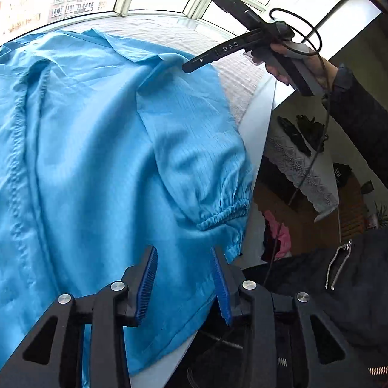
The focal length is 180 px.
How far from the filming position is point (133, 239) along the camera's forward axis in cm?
14.2

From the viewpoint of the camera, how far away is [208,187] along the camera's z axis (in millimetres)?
186

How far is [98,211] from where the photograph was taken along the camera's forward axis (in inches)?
5.45

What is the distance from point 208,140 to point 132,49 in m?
0.28

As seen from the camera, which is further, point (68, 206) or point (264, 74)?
point (264, 74)

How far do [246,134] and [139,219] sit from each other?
264 millimetres

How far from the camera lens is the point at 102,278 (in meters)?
0.12

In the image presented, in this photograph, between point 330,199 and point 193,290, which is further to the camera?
point 330,199

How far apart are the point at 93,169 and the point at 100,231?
2.27 inches

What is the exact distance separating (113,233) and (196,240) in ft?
0.25

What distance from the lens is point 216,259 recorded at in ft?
0.34

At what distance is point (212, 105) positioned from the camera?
0.846 feet

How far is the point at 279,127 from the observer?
75.5 centimetres

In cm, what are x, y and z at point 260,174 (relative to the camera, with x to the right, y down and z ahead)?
(36.3, -10.9, 94.3)

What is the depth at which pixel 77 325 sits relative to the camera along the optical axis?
5.2 centimetres

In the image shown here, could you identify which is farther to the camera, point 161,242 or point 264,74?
point 264,74

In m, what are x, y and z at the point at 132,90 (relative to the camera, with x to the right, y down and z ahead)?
(-0.082, -0.142, 0.211)
